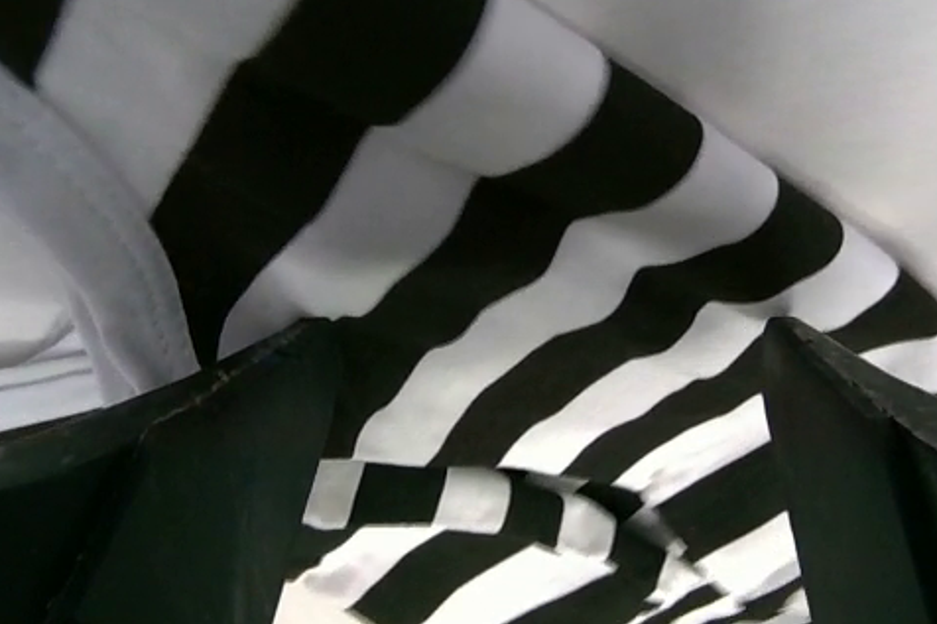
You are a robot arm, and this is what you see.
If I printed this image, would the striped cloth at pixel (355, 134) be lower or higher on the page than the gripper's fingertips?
Higher
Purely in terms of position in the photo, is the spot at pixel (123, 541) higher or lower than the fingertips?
Lower
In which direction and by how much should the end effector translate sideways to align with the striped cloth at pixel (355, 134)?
Left: 3 centimetres
